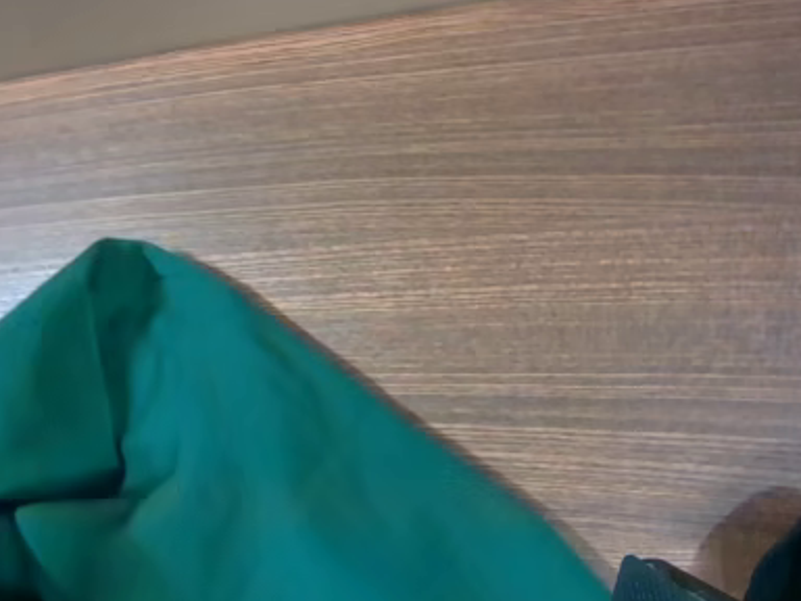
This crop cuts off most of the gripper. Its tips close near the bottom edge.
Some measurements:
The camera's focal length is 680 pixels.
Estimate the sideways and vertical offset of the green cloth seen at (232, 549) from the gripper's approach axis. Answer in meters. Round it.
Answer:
left by 0.03 m / down by 0.15 m
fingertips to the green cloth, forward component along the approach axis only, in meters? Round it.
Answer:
0.17 m
